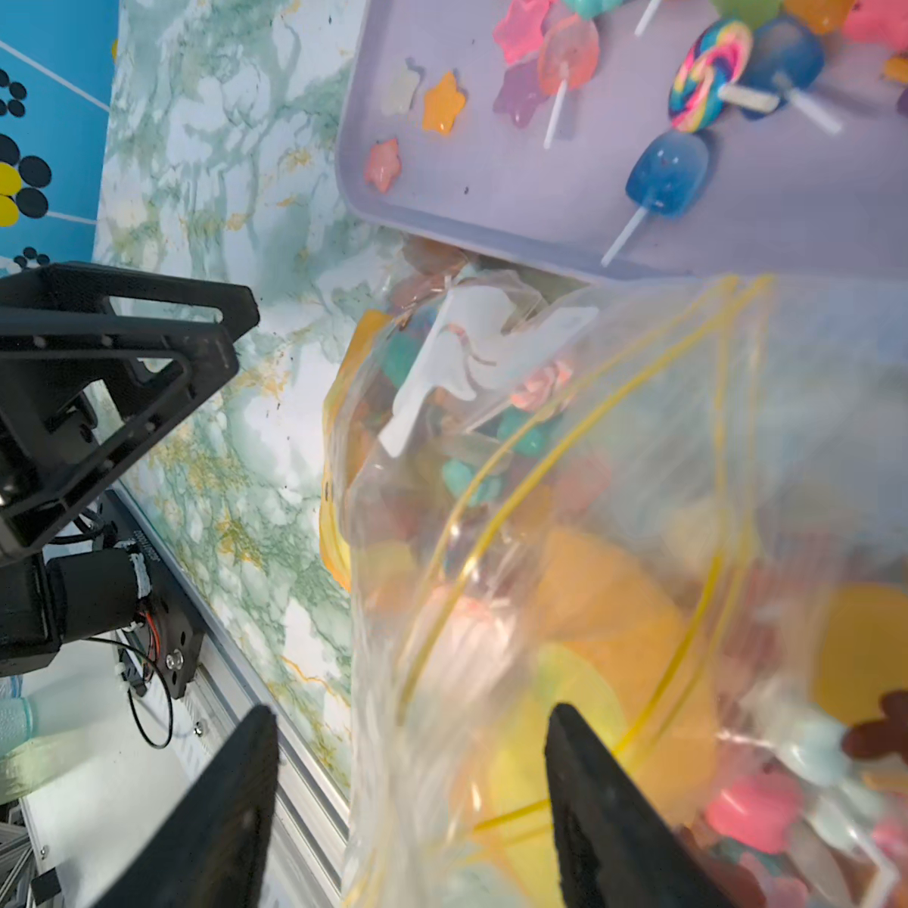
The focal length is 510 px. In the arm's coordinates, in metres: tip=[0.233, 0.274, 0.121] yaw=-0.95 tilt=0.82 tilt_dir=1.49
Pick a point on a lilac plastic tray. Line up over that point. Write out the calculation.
Lilac plastic tray: at (886, 200)
Going straight down, the gripper lands at: (599, 604)
Error right in the picture ~ 0.077 m
Error up in the picture ~ 0.112 m
Picture right, in the arm's axes = (cos(yaw), sin(yaw)) = (cos(-0.95), sin(-0.95)) = (0.582, -0.813)
Picture up, in the arm's axes = (-sin(yaw), cos(yaw)) = (0.813, 0.582)
Move = error right * picture right + error up * picture up = 0.077 * (0.582, -0.813) + 0.112 * (0.813, 0.582) = (0.136, 0.003) m
Goal = tip + move = (0.233, 0.274) + (0.136, 0.003) = (0.369, 0.277) m
Distance to move = sqrt(0.136**2 + 0.003**2) = 0.136 m
Lined up to begin with (within 0.02 m)? 0.136 >= 0.02, so no
